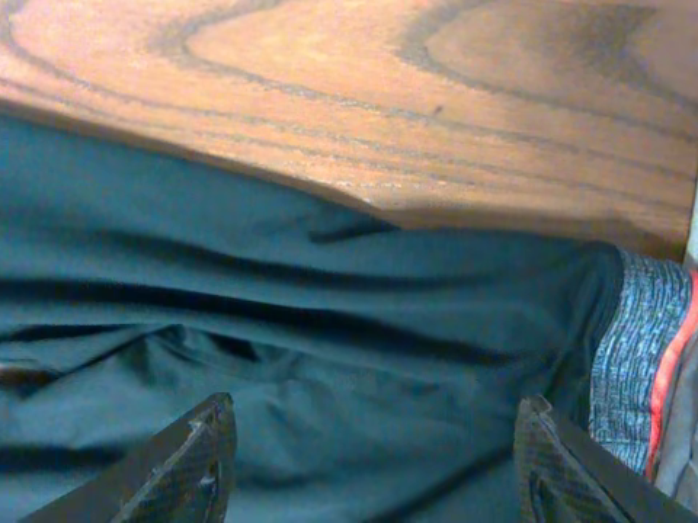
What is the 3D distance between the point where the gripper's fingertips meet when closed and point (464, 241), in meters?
0.155

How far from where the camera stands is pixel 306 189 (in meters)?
0.255

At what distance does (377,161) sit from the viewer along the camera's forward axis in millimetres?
247

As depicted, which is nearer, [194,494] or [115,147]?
[194,494]

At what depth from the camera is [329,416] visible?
25.8 centimetres

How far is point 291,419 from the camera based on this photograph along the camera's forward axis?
26.2 centimetres

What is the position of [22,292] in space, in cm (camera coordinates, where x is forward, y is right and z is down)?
(28.3, -18.9, 1.8)

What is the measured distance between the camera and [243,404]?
0.266m

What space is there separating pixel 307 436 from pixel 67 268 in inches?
6.60

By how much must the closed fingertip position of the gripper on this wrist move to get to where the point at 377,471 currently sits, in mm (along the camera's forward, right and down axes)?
(158, 10, 78)

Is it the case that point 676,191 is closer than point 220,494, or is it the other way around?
point 220,494

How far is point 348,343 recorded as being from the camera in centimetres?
24.1

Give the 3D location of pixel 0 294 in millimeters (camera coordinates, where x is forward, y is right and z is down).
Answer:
(285, -203, 19)

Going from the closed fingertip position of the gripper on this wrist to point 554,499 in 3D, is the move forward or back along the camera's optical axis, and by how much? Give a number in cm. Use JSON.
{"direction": "back", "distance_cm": 1.9}

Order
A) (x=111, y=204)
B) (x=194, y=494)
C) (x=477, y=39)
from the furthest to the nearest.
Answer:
(x=111, y=204), (x=477, y=39), (x=194, y=494)

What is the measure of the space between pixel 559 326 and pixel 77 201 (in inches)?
10.70

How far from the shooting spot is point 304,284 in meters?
0.249

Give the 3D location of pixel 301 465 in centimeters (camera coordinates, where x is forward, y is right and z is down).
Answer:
(26.2, -2.6, 11.3)

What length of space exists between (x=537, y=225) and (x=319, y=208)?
0.113m

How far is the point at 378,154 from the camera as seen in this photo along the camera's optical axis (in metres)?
0.247

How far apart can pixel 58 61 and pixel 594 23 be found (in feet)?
0.953

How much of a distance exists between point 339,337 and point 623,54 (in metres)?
0.198

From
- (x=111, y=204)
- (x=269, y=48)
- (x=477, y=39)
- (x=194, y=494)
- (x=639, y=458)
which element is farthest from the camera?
(x=111, y=204)

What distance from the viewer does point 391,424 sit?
250 millimetres

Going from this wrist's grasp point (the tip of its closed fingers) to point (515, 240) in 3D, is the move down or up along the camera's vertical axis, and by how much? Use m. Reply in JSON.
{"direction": "up", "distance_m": 0.045}

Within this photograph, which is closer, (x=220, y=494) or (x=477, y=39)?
(x=220, y=494)

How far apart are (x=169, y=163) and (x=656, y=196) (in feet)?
0.840
